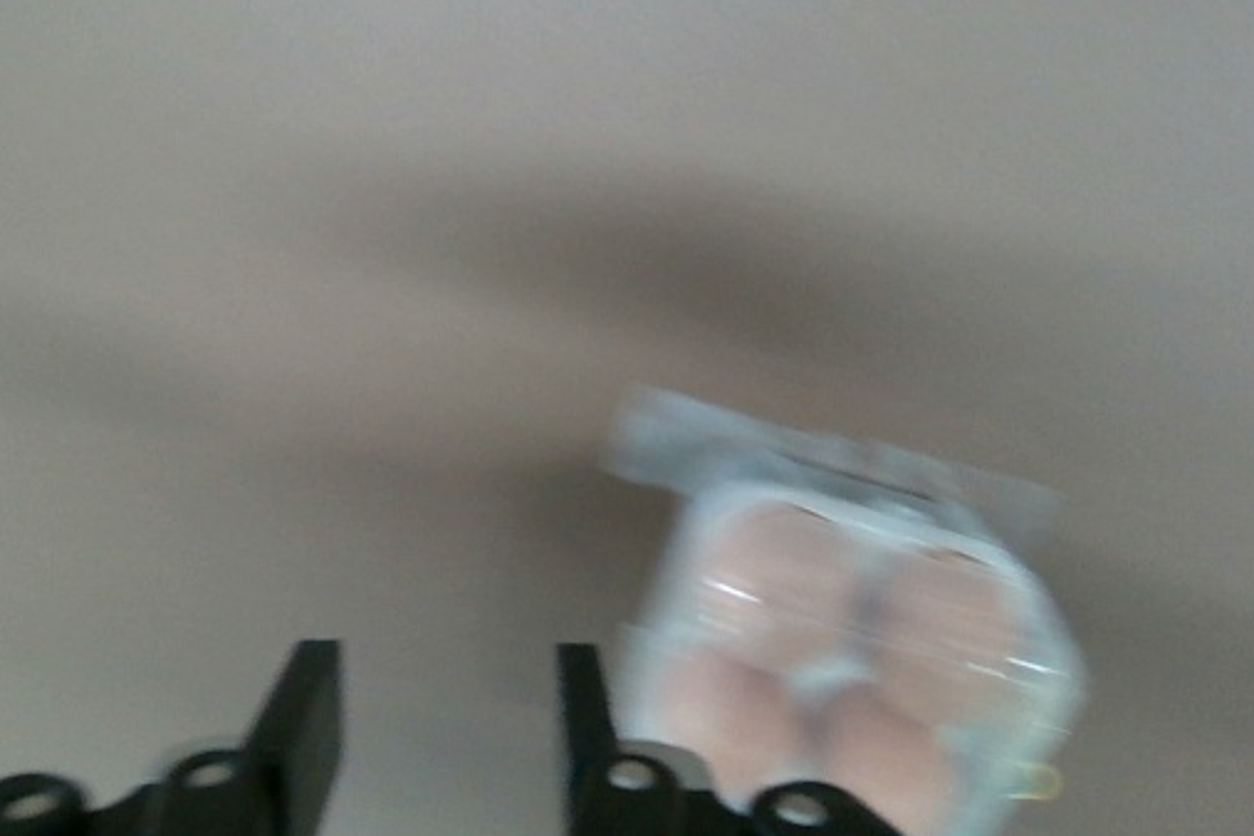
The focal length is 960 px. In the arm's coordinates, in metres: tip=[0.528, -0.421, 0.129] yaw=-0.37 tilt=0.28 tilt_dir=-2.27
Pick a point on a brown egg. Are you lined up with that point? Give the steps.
Brown egg: pixel (775, 602)
Where the gripper would land: (512, 376)
Gap right in the image ≈ 0.076 m
Gap up in the image ≈ -0.049 m
Image right, in the arm's axes = (cos(yaw), sin(yaw)) = (cos(-0.37), sin(-0.37)) = (0.932, -0.362)
Image up, in the arm's axes = (-sin(yaw), cos(yaw)) = (0.362, 0.932)
Move = gap right × image right + gap up × image up = 0.076 × (0.932, -0.362) + (-0.049) × (0.362, 0.932) = (0.053, -0.073) m
New position = tip + move = (0.528, -0.421) + (0.053, -0.073) = (0.581, -0.494) m
Length of the move = √(0.053² + (-0.073)²) = 0.090 m
Lined up (within 0.02 m)? 0.090 ≥ 0.02, so no
